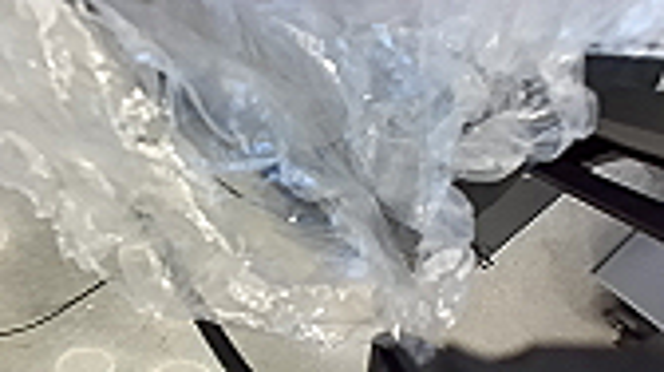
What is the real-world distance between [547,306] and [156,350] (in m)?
1.244

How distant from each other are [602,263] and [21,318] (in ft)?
5.465

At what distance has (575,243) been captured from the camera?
1153 mm

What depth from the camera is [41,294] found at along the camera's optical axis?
0.766 meters

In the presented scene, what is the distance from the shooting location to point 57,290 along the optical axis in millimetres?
771

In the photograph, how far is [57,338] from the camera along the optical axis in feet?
2.655

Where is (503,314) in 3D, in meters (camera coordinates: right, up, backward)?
(0.579, -0.433, -1.206)

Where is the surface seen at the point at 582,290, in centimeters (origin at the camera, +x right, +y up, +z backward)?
(88.9, -37.1, -126.8)

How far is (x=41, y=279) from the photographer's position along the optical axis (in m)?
0.753

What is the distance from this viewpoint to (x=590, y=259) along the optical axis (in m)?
1.205

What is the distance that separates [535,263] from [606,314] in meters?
0.528

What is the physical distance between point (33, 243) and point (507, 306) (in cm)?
131.3

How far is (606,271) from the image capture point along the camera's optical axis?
121.8cm

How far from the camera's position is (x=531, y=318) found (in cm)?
125.9

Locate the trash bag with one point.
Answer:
(286, 148)
